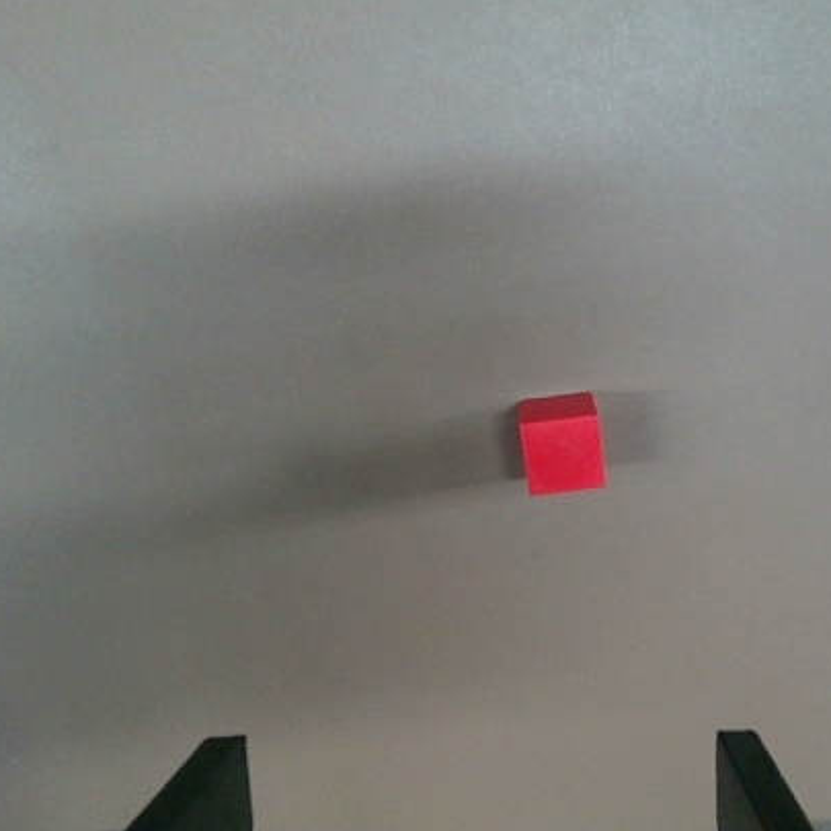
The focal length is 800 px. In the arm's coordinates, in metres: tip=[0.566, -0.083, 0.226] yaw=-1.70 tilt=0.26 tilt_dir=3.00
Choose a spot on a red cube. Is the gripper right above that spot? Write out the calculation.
Red cube: pixel (559, 440)
Going straight down, the gripper lands at: (510, 407)
Error right in the picture: about 0.023 m
Error up in the picture: about -0.005 m
Picture right, in the arm's axes = (cos(yaw), sin(yaw)) = (cos(-1.70), sin(-1.70)) = (-0.129, -0.992)
Picture up, in the arm's axes = (-sin(yaw), cos(yaw)) = (0.992, -0.129)
Move = error right * picture right + error up * picture up = 0.023 * (-0.129, -0.992) + (-0.005) * (0.992, -0.129) = (-0.008, -0.022) m
New position = tip + move = (0.566, -0.083) + (-0.008, -0.022) = (0.558, -0.105) m
Distance to move = sqrt((-0.008)^2 + (-0.022)^2) = 0.023 m
Lined up (within 0.02 m)? 0.023 >= 0.02, so no
